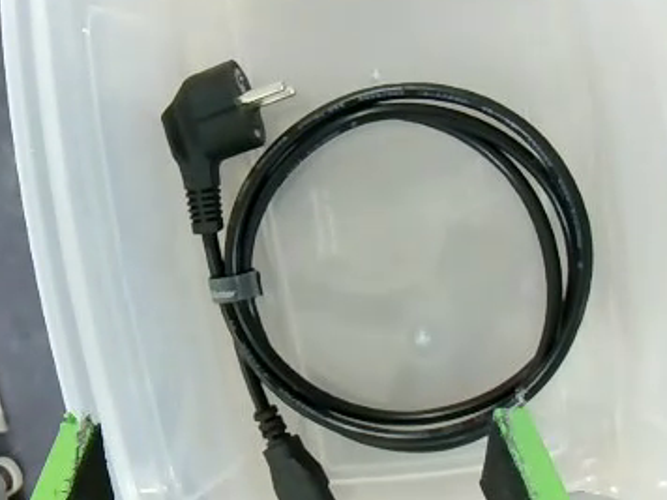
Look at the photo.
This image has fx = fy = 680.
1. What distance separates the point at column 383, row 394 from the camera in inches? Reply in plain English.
In this image, the depth of the point at column 383, row 394 is roughly 11.4 inches.
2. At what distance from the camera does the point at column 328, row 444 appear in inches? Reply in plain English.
Seen from the camera, the point at column 328, row 444 lies at a depth of 11.8 inches.
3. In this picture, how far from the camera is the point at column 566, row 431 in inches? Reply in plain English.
The point at column 566, row 431 appears at a camera distance of 11.2 inches.
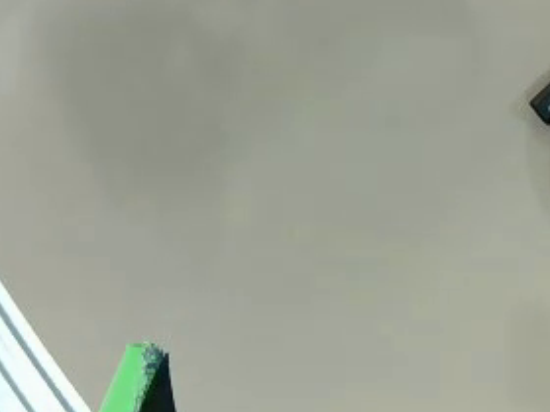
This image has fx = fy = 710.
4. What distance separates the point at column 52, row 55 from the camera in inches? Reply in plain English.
In this image, the depth of the point at column 52, row 55 is roughly 17.1 inches.
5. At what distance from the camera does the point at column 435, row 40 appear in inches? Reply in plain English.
Seen from the camera, the point at column 435, row 40 lies at a depth of 15.7 inches.
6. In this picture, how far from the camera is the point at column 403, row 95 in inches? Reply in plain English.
The point at column 403, row 95 appears at a camera distance of 15.6 inches.
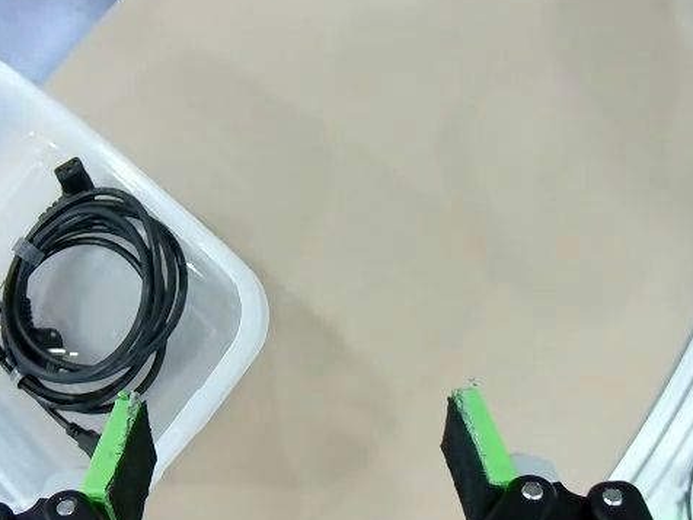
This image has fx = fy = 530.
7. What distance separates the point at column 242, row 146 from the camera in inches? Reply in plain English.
In this image, the depth of the point at column 242, row 146 is roughly 16.0 inches.
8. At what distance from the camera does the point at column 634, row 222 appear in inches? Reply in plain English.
Seen from the camera, the point at column 634, row 222 lies at a depth of 14.7 inches.
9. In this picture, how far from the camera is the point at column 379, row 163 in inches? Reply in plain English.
The point at column 379, row 163 appears at a camera distance of 15.6 inches.
